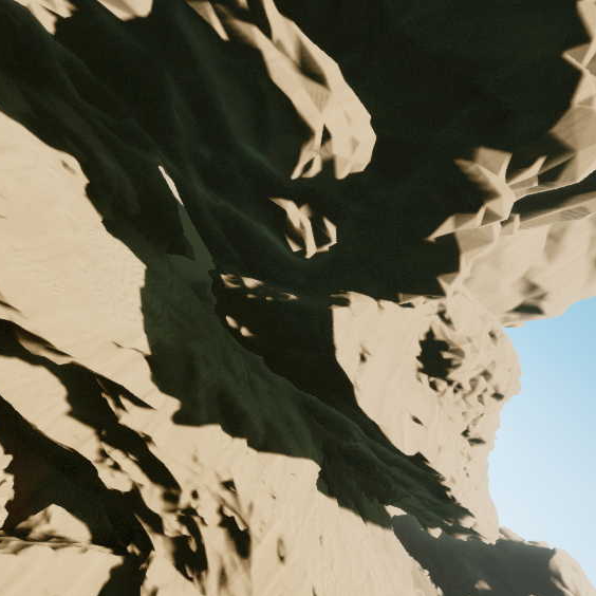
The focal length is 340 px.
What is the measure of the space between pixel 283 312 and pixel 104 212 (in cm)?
883

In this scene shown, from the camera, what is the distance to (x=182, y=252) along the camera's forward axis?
21.5 m

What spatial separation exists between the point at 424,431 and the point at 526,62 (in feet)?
46.5

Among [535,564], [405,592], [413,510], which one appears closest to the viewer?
[405,592]

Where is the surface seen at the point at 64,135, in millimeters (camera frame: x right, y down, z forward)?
(-8981, -6274, 12687)

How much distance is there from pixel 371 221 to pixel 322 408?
1323 centimetres

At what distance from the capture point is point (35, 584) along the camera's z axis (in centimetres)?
969

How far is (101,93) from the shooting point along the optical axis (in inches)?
505

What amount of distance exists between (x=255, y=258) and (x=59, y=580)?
13897 mm

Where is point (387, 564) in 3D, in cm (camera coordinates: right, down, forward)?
(704, 2102, 2757)

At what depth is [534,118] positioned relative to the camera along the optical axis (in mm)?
11377

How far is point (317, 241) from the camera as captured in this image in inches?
574

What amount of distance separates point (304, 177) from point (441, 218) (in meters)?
5.67

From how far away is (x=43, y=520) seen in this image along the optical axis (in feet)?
39.1

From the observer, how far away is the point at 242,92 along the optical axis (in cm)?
1069

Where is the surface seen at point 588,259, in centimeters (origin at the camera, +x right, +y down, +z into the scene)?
(2169, -295, 2556)

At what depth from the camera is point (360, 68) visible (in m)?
12.3

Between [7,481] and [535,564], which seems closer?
[7,481]

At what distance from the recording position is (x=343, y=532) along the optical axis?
20262 millimetres

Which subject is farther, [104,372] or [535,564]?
[535,564]

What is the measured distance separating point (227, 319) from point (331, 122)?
26.5 feet

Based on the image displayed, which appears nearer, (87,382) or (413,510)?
(87,382)

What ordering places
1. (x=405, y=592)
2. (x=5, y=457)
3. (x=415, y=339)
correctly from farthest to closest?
(x=405, y=592)
(x=415, y=339)
(x=5, y=457)
